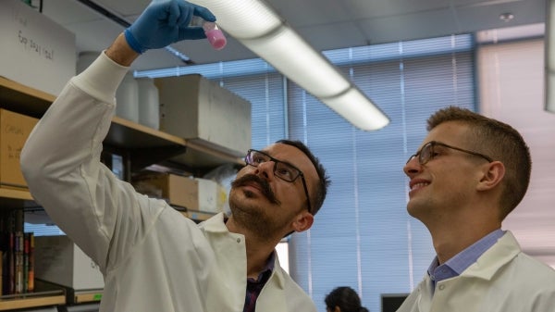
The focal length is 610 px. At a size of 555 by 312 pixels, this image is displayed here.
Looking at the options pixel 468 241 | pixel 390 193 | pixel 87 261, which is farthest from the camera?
pixel 390 193

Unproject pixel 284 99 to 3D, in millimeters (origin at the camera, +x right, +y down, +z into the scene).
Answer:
(61, -494, 5316)

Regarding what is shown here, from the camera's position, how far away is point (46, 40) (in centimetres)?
226

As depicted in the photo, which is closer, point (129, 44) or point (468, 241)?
point (129, 44)

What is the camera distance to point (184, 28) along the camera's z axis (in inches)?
52.3

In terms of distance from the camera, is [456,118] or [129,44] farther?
[456,118]

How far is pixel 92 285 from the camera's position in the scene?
2512 millimetres

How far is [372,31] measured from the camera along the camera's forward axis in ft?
15.0

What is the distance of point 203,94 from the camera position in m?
3.23

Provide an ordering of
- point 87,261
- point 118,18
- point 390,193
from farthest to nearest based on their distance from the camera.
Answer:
point 390,193 > point 118,18 > point 87,261

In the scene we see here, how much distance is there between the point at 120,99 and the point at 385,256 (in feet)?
9.35

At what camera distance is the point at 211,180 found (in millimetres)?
3561

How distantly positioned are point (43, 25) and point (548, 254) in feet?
12.7

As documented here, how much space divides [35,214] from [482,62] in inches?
144

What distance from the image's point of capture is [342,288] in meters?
3.89

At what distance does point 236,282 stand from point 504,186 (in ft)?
2.49

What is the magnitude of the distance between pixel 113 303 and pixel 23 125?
37.9 inches

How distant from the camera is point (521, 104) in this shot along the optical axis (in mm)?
4730

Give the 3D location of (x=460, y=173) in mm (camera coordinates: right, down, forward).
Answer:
(484, 47, 1607)

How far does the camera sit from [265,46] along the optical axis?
2848mm

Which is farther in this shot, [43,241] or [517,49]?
[517,49]

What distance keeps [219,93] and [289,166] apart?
5.07ft

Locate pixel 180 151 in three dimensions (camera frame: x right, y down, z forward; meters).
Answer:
(-0.51, -0.02, 3.18)
